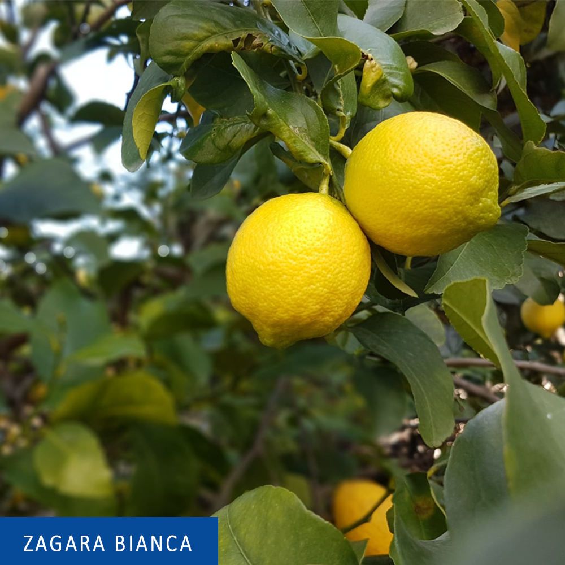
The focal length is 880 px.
<question>Distance, the branch at [253, 448] to the citrus fruit cluster at [382, 204]? I need it in cm.</question>
<answer>62.2</answer>
<question>I'd like to know which is nearer the camera: the lemon stem at [368, 514] or the lemon at [422, 184].</question>
<answer>lemon</answer>
<question>Width of the lemon at [422, 184] please. I need it in cm.</question>
<answer>6.6</answer>
<question>how wide would u say the lemon stem at [368, 514] is
I need it in cm.</question>
<answer>0.4</answer>
<question>How long is the citrus fruit cluster at [382, 204], as best you can tell? I need it in cm.</question>
<answer>14.1</answer>
<question>Taking depth into account, what's the distance between the leaf at [414, 370] and the lemon at [422, 184]? I need it in cm.</question>
<answer>10.0</answer>
